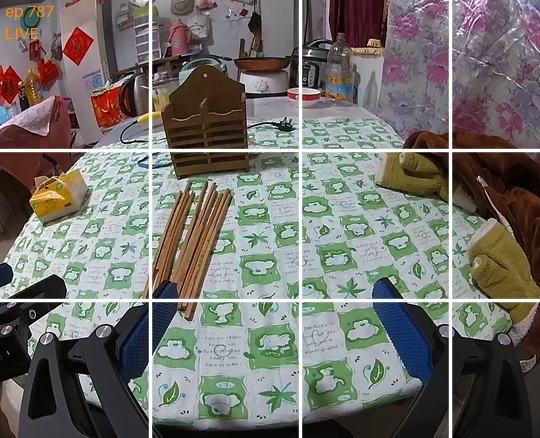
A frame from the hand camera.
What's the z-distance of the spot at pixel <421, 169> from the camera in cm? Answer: 33.5 cm
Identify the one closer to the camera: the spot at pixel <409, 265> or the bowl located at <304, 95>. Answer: The spot at pixel <409, 265>
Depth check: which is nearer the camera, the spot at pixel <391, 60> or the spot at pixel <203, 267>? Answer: The spot at pixel <203, 267>
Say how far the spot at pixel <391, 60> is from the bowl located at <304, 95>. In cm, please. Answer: 33.2 cm
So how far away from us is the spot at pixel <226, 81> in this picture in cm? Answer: 37.0 cm
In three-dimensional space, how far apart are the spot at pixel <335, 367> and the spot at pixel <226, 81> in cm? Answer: 45.1 cm
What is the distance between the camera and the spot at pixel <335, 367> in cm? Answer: 17.7 cm
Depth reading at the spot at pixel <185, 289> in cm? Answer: 24.4 cm
